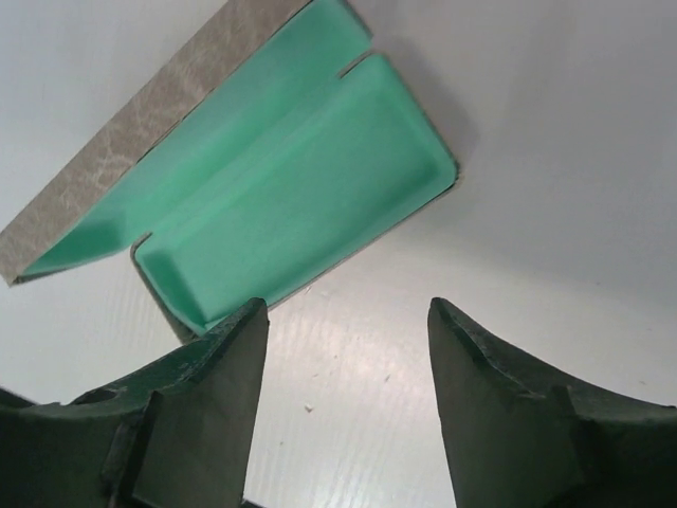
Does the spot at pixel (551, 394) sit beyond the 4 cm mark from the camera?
yes
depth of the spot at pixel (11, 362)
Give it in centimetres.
about 30 cm
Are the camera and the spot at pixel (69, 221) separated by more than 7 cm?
yes
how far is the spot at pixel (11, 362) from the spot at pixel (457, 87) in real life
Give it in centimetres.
about 31 cm
